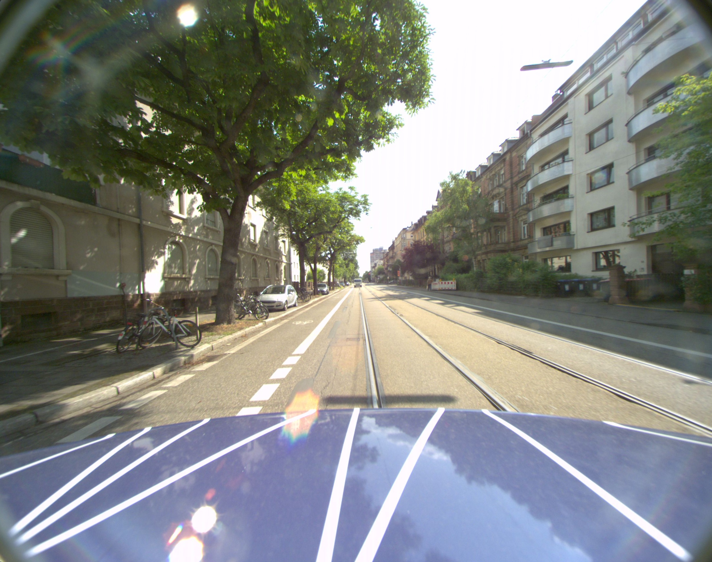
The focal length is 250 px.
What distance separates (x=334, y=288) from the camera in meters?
45.7

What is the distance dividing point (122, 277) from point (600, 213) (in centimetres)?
2751

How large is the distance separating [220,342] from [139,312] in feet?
18.8

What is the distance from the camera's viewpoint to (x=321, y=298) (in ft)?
79.6

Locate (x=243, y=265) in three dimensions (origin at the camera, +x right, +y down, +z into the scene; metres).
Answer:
(-8.71, -1.40, 19.15)

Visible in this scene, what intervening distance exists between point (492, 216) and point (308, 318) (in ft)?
85.4

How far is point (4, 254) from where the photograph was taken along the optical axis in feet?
20.5

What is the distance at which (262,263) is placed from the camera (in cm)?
2306

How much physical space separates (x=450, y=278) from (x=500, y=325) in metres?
23.2

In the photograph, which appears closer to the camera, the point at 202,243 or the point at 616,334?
the point at 616,334

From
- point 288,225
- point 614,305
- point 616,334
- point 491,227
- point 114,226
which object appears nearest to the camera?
point 616,334

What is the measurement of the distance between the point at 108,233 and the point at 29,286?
9.31 ft

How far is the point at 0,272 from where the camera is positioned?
6.19 metres

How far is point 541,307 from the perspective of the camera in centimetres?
1292

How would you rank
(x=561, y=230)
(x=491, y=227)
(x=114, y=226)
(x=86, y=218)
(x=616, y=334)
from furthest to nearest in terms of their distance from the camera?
(x=491, y=227) → (x=561, y=230) → (x=114, y=226) → (x=86, y=218) → (x=616, y=334)

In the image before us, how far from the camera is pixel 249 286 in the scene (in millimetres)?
20138

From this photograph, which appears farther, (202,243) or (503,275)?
(503,275)

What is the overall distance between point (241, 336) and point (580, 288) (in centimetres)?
1840

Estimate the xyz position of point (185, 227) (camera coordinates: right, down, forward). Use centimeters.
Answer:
(-883, -289, 1282)

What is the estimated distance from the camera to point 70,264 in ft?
25.2

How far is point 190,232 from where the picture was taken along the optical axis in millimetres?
13199

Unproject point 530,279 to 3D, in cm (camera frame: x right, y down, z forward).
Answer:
(1159, -27, 1677)

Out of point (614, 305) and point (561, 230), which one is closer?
point (614, 305)
